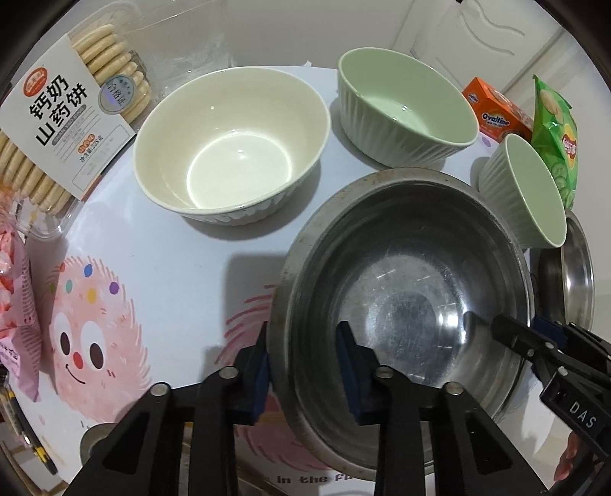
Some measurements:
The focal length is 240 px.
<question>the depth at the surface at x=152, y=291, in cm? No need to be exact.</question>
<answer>about 13cm</answer>
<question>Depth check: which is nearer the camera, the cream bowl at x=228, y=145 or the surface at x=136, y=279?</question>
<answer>the surface at x=136, y=279</answer>
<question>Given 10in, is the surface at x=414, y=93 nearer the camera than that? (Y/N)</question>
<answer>Y</answer>
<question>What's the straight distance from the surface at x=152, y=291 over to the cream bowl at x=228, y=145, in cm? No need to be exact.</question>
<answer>about 12cm</answer>
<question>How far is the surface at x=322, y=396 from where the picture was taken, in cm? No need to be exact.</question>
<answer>about 11cm</answer>
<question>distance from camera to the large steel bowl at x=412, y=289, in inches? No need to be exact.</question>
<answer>about 6in</answer>
